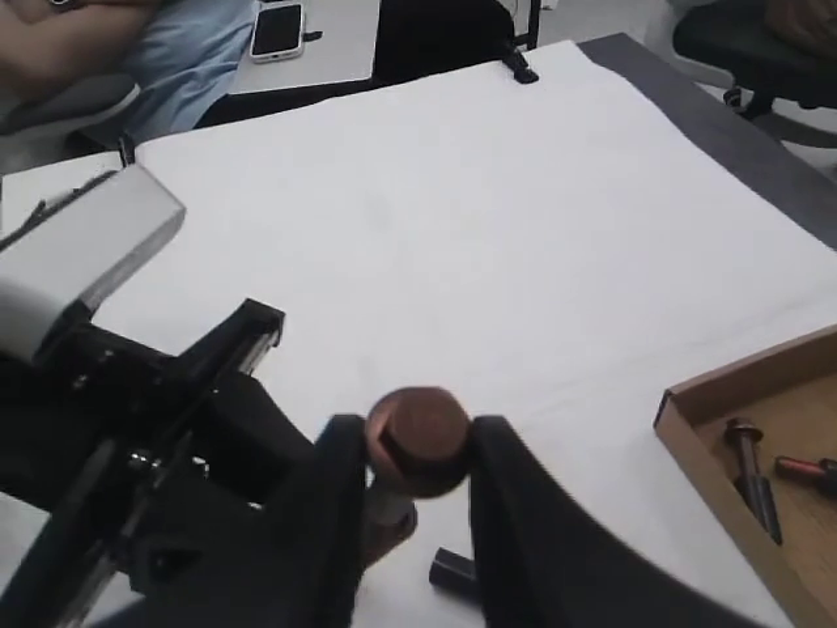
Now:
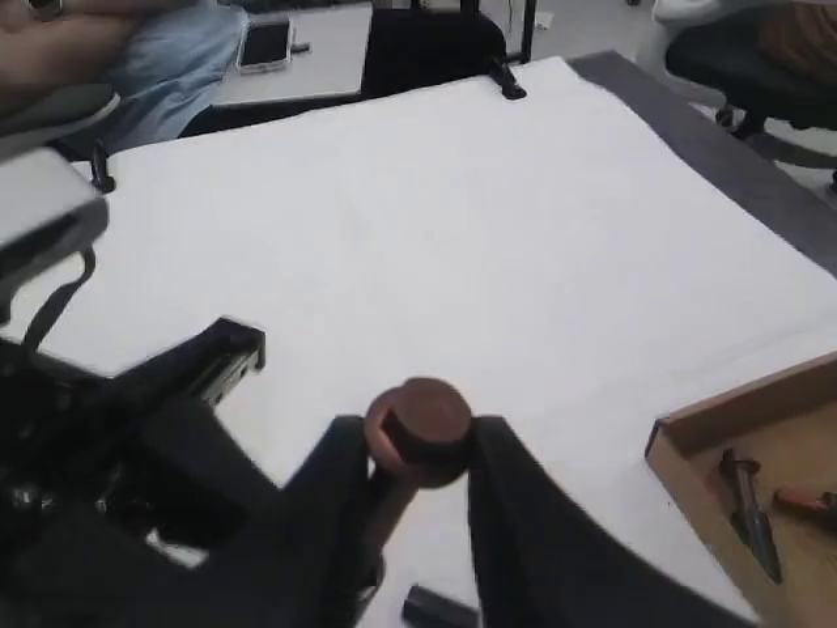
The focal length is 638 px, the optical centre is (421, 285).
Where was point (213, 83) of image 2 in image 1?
[228, 72]
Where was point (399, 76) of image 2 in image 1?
[410, 62]
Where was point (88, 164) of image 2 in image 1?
[117, 154]
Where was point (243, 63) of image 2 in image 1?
[257, 52]
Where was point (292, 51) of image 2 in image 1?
[304, 40]
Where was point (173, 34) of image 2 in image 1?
[187, 23]
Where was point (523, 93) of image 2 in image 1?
[535, 77]
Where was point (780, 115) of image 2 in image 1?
[788, 96]
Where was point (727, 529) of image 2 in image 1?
[731, 491]
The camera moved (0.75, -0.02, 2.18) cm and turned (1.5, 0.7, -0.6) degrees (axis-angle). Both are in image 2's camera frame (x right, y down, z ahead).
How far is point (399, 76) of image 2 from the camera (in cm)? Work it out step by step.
Match in image 1: (410, 62)
Lens distortion: small
Without the rotation = (410, 62) rotated by (-1.5, -0.7, 0.6) degrees = (405, 80)
Parallax in x = 405 - 399 = 6 px, too small to triangulate
Depth ~ 98.1 cm
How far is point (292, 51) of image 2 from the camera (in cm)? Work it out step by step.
Match in image 1: (304, 40)
Lens distortion: small
Without the rotation = (304, 40) rotated by (-1.5, -0.7, 0.6) degrees = (300, 57)
Parallax in x = 300 - 292 = 8 px, too small to triangulate
Depth ~ 102.5 cm
